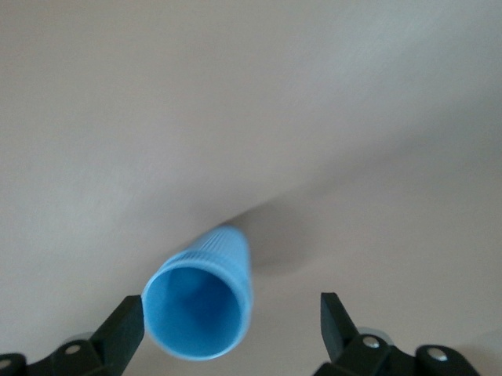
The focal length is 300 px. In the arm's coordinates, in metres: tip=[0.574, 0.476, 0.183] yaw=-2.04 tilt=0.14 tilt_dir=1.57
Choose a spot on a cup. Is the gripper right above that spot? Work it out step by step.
Cup: pixel (182, 312)
Where the gripper would land: (261, 213)
Offset right in the picture ≈ -0.058 m
Offset up in the picture ≈ -0.060 m
Picture right, in the arm's axes = (cos(yaw), sin(yaw)) = (cos(-2.04), sin(-2.04)) = (-0.452, -0.892)
Picture up, in the arm's axes = (-sin(yaw), cos(yaw)) = (0.892, -0.452)
Move = offset right · picture right + offset up · picture up = -0.058 · (-0.452, -0.892) + (-0.060) · (0.892, -0.452) = (-0.027, 0.079) m
Goal = tip + move = (0.574, 0.476) + (-0.027, 0.079) = (0.547, 0.555) m
Length of the move = √((-0.027)² + 0.079²) = 0.083 m
Lined up (within 0.02 m)? 0.083 ≥ 0.02, so no
